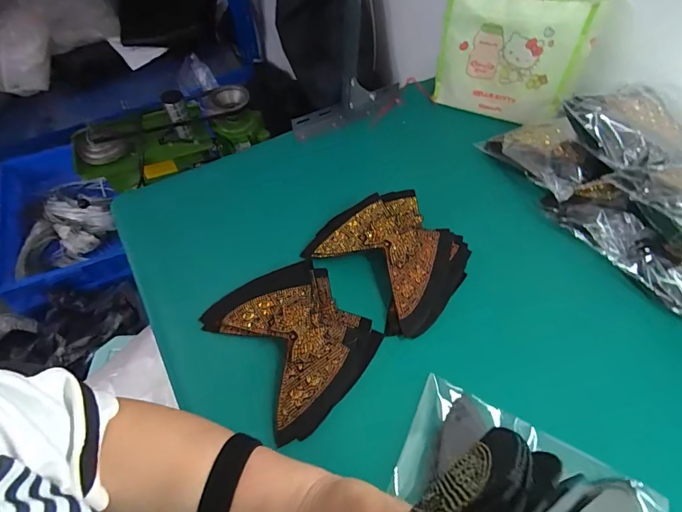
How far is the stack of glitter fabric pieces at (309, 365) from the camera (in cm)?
57.0
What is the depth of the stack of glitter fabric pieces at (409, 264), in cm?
62.4
